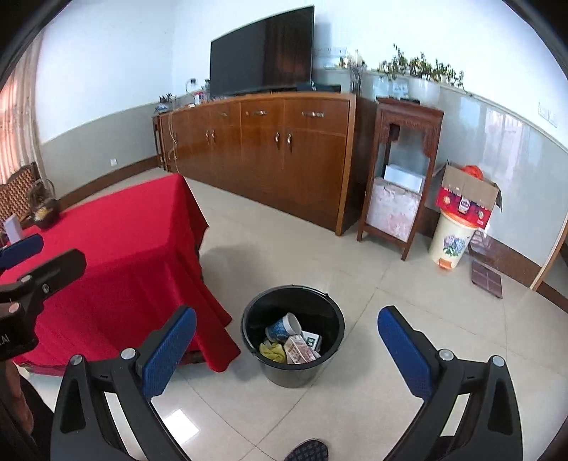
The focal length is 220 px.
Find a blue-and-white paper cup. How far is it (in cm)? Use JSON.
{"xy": [287, 327], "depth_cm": 56.1}
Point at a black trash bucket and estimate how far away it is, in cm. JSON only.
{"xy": [318, 314], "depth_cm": 58.1}
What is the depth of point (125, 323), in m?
0.383
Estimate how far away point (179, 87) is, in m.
2.095
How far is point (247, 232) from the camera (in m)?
1.235
